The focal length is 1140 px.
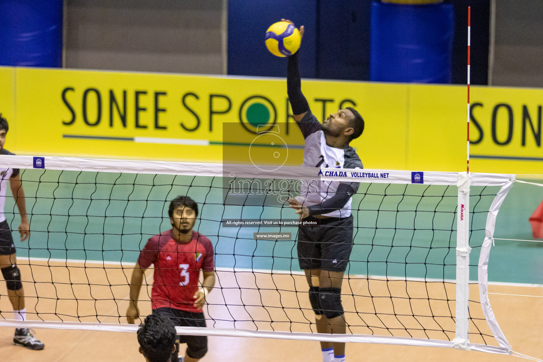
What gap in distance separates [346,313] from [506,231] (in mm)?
5562

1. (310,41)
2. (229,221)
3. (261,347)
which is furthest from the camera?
(310,41)

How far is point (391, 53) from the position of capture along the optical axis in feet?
69.2

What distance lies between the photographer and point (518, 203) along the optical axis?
18.4 meters

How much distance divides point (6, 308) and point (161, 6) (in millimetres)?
16114

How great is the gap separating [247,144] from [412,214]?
4861 mm

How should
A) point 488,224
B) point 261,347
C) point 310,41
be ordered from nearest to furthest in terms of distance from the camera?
point 488,224, point 261,347, point 310,41

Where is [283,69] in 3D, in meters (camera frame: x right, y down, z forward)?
(0.28, -2.58, 26.37)

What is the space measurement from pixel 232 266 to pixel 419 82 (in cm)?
926

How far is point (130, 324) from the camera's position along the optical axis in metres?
7.80

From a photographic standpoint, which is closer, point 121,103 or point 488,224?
point 488,224

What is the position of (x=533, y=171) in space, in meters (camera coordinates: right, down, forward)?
(4.61, -0.17, 20.06)

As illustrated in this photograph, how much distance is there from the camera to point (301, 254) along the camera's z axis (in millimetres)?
8289

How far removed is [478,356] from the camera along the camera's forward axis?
8.99 m

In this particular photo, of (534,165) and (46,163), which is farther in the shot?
(534,165)

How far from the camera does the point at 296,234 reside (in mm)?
15383

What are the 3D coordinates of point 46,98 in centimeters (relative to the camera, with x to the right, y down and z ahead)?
(-421, -155, 2137)

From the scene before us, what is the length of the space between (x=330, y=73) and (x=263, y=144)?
19.2 ft

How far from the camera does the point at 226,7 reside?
1001 inches

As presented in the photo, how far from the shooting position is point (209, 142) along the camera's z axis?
2130 cm

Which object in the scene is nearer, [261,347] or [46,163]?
[46,163]

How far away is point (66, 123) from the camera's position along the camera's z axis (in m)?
21.4

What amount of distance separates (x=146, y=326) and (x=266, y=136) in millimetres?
15597
